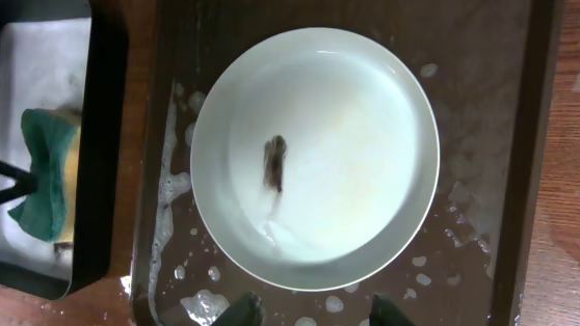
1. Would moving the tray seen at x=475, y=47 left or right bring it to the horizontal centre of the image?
left
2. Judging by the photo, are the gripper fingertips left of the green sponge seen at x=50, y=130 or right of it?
right
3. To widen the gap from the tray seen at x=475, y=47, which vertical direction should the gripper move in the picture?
down
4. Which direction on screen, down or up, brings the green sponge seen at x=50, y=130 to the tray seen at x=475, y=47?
up
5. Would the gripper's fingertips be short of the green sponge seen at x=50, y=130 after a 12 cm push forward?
Yes
